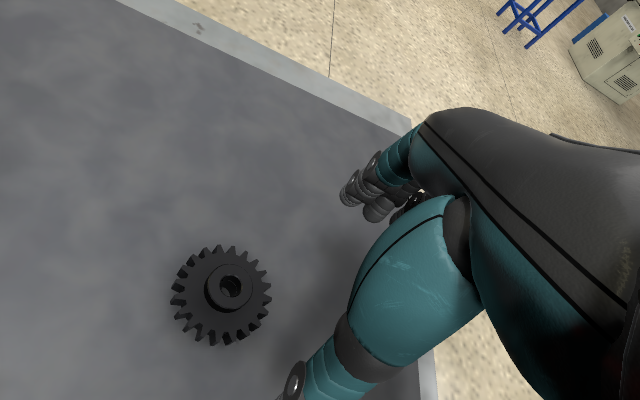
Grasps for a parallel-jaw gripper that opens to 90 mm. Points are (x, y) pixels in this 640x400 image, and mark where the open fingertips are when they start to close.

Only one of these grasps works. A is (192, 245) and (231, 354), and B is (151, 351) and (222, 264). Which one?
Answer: A

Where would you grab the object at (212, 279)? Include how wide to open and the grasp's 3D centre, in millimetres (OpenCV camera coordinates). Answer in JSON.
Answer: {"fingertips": [[181, 252], [263, 336]], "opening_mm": 90, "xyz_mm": [-75, 72, 296]}

